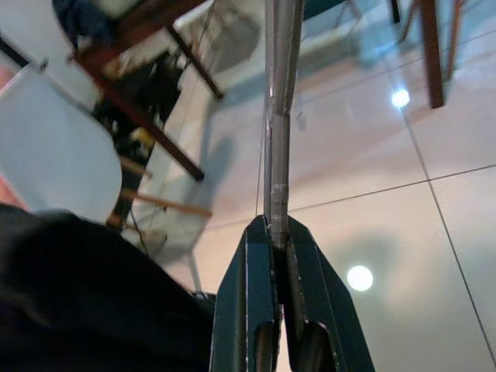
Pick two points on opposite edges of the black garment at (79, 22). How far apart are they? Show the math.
True size: about 13.4 cm
Endpoints: (60, 25), (108, 18)
Size in the image = sqrt((108 - 60)^2 + (25 - 18)^2) = 49 px
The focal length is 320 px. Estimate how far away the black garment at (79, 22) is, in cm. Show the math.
Distance from the camera = focal length * true size / size in the image = 320 * 13.4 / 49 = 87.5 cm
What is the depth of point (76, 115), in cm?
81.8
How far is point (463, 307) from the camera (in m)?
0.68
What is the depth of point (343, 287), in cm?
7.6
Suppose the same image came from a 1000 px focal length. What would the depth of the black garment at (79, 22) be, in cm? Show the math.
Distance from the camera = focal length * true size / size in the image = 1000 * 13.4 / 49 = 273.5 cm
